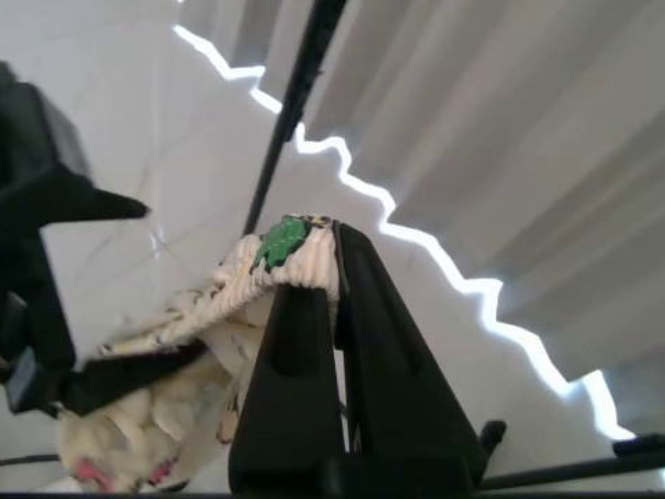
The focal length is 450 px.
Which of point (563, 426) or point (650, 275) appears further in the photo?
point (563, 426)

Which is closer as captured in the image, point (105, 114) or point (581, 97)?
point (581, 97)

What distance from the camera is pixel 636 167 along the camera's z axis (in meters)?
0.91

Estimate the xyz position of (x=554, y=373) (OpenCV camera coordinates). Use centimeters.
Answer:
(57.9, 32.5, 122.3)

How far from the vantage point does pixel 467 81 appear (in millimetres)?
1022

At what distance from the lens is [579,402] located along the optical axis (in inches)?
47.79

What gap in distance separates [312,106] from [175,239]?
0.54 m

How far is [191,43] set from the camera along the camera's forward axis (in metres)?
1.41

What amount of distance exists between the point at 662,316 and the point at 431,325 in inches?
19.04

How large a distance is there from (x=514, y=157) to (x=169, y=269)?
839mm

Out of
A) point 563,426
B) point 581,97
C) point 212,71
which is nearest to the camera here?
point 581,97

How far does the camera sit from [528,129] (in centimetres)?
99.9

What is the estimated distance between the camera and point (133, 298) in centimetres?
98.1

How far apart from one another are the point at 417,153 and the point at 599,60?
16.90 inches

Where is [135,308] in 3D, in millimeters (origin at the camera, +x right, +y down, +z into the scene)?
(-445, 133, 971)

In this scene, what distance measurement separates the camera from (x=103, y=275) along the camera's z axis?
978 mm

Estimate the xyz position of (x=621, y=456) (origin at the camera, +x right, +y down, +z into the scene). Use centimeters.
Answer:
(41.1, 29.6, 67.4)

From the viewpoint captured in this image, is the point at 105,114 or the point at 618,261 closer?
the point at 618,261

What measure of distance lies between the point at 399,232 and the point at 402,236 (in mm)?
15

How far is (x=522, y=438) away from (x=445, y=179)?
661 millimetres

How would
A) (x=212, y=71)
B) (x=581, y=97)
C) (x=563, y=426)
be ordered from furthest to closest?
1. (x=212, y=71)
2. (x=563, y=426)
3. (x=581, y=97)

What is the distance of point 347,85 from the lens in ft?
3.97

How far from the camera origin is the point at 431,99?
109.6 centimetres
